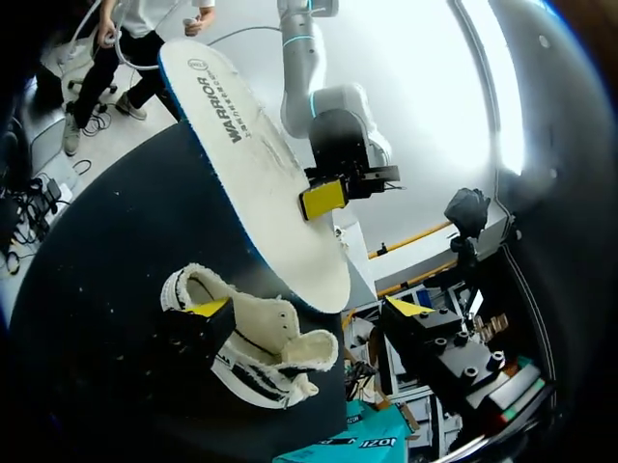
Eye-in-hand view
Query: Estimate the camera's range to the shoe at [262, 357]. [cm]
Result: 26
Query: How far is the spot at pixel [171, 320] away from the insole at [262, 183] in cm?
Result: 9
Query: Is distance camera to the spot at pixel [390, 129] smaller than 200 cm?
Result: yes
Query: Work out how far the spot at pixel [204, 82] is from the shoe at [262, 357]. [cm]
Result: 33
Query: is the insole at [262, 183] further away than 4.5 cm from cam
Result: yes
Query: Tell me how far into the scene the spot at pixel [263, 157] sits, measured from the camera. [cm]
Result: 12
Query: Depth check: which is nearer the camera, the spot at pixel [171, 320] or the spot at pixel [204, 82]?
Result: spot at pixel [171, 320]
